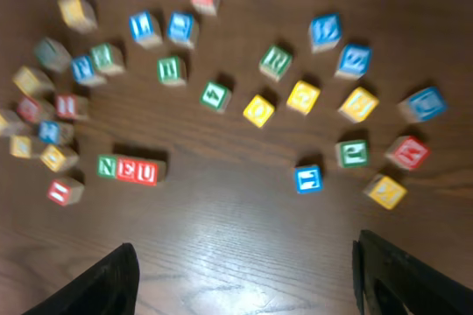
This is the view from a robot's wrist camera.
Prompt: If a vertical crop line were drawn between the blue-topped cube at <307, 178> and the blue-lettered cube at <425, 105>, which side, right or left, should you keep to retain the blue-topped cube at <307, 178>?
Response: left

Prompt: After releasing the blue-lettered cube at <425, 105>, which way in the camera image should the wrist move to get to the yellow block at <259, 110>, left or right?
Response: left

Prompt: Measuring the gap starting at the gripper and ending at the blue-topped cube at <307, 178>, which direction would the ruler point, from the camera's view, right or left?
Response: right

